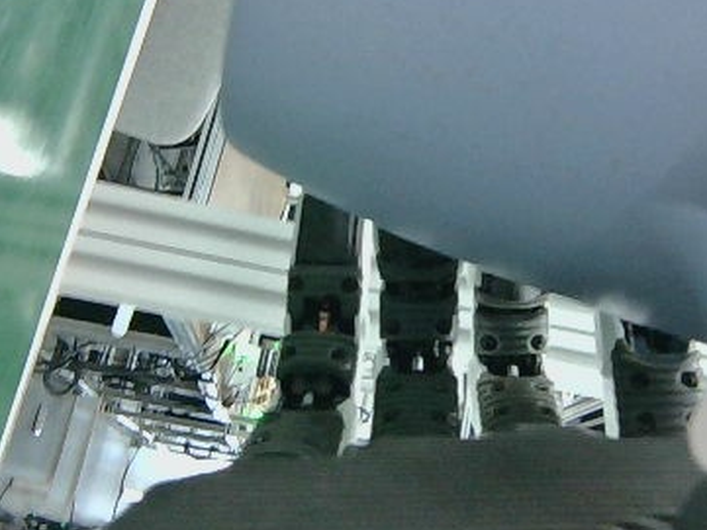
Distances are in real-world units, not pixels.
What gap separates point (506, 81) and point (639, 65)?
0.054ft

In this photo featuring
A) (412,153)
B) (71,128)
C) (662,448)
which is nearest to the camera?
(662,448)

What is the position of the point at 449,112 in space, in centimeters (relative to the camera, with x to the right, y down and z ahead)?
(1.3, -2.0, 11.7)

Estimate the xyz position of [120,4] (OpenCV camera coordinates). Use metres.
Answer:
(-0.075, -0.084, 0.297)

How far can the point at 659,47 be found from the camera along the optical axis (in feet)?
0.344

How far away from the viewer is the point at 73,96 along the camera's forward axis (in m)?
0.277

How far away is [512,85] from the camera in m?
0.112

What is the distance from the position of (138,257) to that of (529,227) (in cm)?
42.2

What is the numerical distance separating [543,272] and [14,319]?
196mm

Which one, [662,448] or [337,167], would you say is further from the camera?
[337,167]

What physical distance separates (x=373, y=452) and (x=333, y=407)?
8.0cm

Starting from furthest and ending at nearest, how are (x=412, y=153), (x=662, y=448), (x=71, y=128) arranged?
(x=71, y=128)
(x=412, y=153)
(x=662, y=448)

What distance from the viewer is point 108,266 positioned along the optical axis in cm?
52.0

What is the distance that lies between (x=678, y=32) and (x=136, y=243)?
0.452 meters

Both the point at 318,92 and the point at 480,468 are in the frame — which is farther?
the point at 318,92

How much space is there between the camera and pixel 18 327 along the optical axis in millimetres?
285

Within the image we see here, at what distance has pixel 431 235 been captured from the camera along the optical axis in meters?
0.138

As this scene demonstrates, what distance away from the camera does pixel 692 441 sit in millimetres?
77

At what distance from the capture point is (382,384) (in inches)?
7.90

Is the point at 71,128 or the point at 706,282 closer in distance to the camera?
the point at 706,282

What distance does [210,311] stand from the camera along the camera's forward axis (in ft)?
1.716

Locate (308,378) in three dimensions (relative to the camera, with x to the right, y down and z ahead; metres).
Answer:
(-0.008, 0.022, 0.177)

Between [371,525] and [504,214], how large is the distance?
5.0 cm
